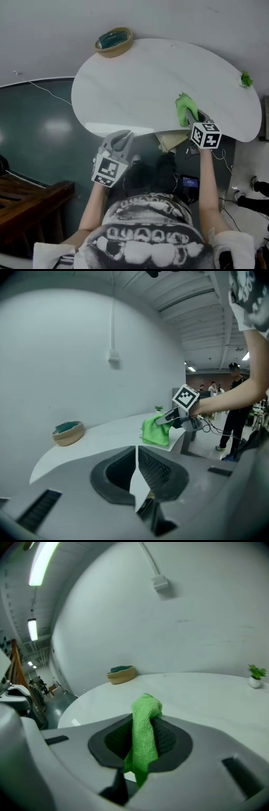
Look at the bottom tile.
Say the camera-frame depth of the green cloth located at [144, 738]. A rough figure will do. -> 7 cm
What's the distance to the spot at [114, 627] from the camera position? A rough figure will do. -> 58 cm
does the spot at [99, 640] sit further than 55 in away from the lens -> No
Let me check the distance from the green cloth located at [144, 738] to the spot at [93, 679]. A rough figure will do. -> 123 cm
